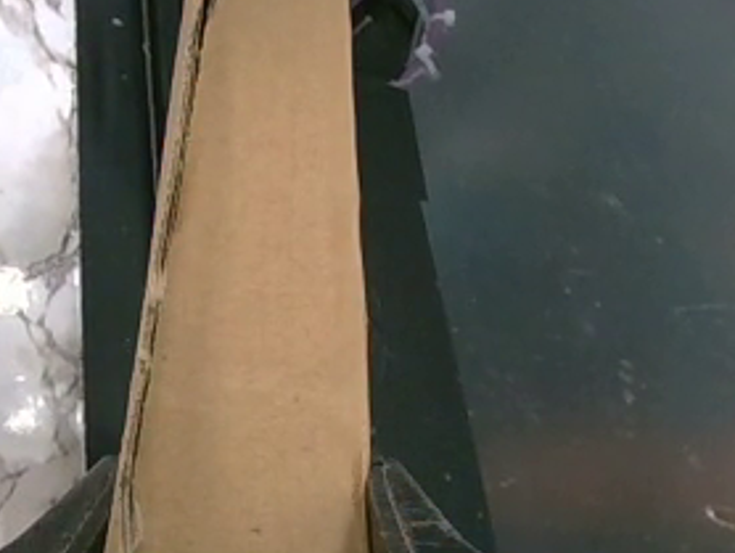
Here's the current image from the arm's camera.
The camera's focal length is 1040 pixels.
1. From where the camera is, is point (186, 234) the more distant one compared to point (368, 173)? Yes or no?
no
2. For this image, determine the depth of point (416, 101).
~51.7 cm
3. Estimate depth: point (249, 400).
~13.9 cm
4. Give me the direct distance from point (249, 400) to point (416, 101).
~39.4 cm
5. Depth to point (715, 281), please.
~56.4 cm
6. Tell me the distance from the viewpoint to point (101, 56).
~43.6 cm
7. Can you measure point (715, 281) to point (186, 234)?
~45.4 cm
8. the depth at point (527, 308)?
~48.2 cm
